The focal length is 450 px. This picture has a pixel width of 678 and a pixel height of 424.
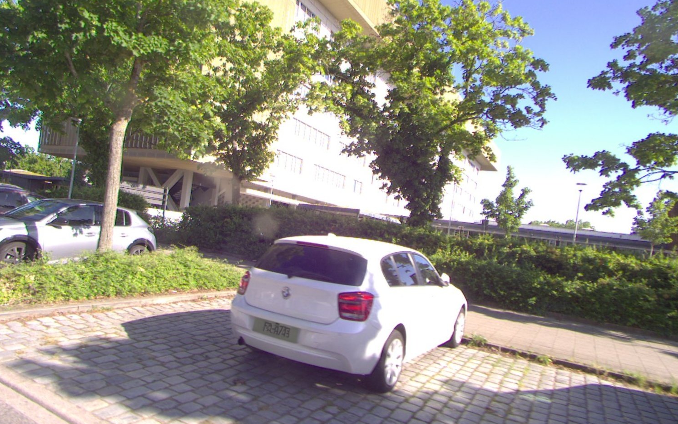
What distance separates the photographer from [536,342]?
7.50m

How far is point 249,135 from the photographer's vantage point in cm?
1622

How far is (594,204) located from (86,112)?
13.0 metres

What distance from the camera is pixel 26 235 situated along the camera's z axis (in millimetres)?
7750

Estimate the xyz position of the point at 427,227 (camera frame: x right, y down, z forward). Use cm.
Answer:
(274, 49, 1415)

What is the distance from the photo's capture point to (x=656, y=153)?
499 inches

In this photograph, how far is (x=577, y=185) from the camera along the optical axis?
27.8 m

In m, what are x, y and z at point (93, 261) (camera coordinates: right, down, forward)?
(-3.91, 0.76, 6.91)

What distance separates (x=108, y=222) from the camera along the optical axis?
714 cm

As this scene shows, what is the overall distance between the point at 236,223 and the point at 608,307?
10657 millimetres

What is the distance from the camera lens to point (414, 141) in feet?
45.0

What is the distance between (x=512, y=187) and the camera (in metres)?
28.7

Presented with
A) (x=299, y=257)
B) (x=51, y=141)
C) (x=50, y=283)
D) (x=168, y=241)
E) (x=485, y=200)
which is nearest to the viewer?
(x=299, y=257)

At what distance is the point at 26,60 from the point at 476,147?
38.5ft

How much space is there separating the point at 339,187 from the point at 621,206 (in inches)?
1714

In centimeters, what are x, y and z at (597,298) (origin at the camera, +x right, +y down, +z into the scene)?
(556, 181, 988)

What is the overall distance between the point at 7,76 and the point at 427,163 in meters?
10.5

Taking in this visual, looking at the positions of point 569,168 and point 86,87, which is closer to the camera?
point 86,87

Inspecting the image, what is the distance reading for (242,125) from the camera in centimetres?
1586

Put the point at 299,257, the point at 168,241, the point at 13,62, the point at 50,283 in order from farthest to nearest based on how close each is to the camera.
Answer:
the point at 168,241 > the point at 13,62 > the point at 50,283 > the point at 299,257

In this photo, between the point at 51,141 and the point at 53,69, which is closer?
the point at 53,69

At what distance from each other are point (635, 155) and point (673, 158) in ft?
6.17
